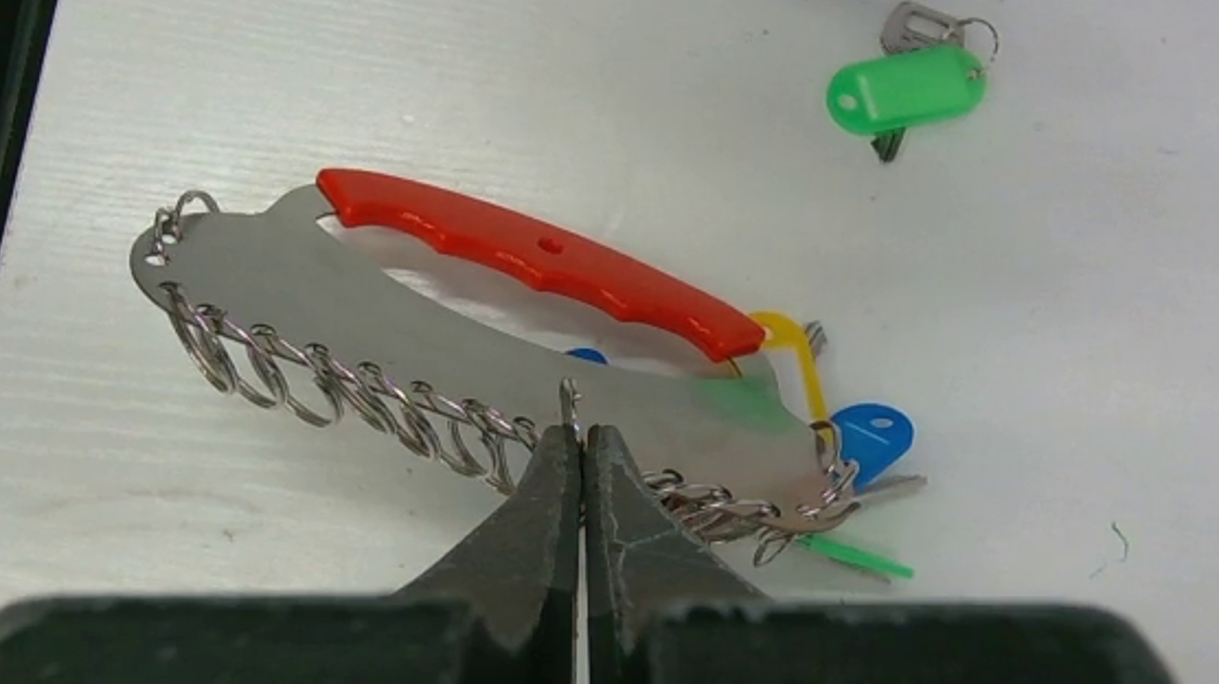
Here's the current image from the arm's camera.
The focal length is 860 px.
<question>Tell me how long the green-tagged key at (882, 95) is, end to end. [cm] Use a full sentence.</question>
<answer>In real life, the green-tagged key at (882, 95) is about 4.9 centimeters long.</answer>
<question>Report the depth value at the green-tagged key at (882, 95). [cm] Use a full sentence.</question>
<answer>The green-tagged key at (882, 95) lies at roughly 24.7 centimeters from the camera.</answer>
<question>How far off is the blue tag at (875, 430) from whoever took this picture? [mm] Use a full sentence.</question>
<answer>The z-distance from the camera to the blue tag at (875, 430) is 229 millimeters.</answer>
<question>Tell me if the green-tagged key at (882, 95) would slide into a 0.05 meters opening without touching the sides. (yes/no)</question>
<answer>Yes.</answer>
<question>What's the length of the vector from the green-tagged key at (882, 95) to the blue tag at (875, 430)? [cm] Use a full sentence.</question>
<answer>The green-tagged key at (882, 95) and the blue tag at (875, 430) are 9.7 centimeters apart.</answer>
